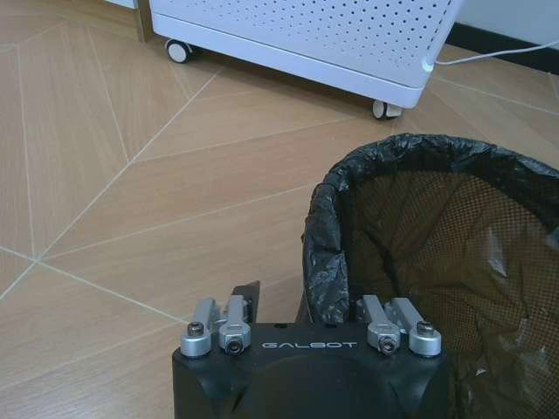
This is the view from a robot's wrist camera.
Q: What's nearer the camera in this picture, the surface at (37, 175) or the surface at (172, 32)?
A: The surface at (37, 175).
Q: Which of these two is further from the camera: the surface at (72, 305), the surface at (316, 106)?
A: The surface at (316, 106).
Q: So how far away from us is the surface at (77, 197) in this picture?
A: 50.4 cm.
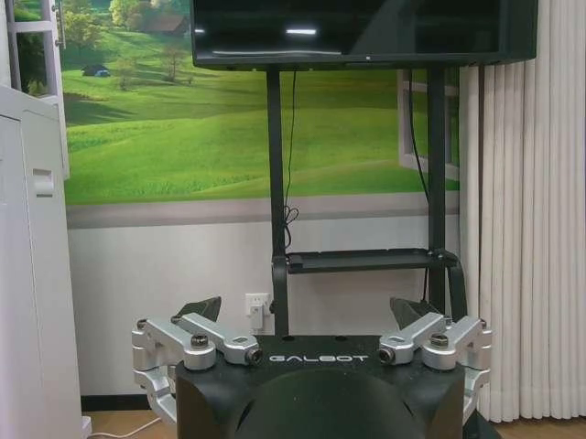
Q: Which of these two is further from the camera: the surface at (320, 85), the surface at (48, 153)?
A: The surface at (320, 85).
Q: So how far away from us is the surface at (94, 329) in this picture?
A: 132.1 cm.
